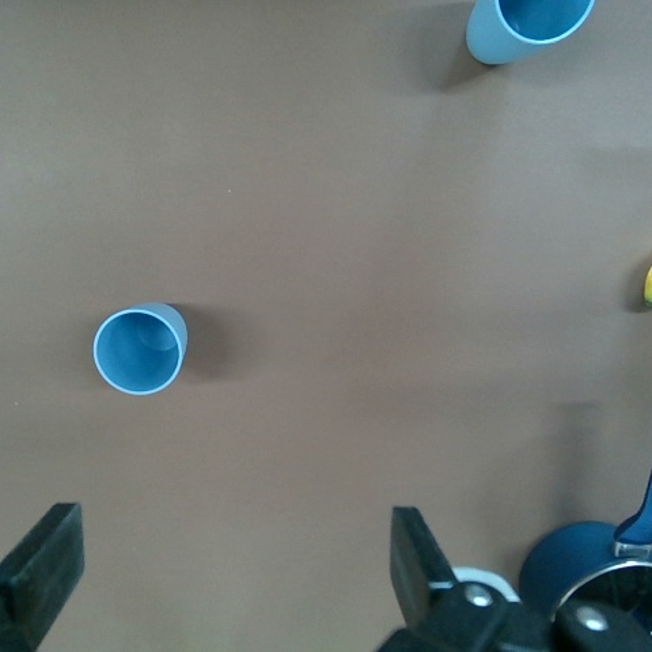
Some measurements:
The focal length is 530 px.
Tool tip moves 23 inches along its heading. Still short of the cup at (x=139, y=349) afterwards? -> nope
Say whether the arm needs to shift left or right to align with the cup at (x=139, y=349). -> left
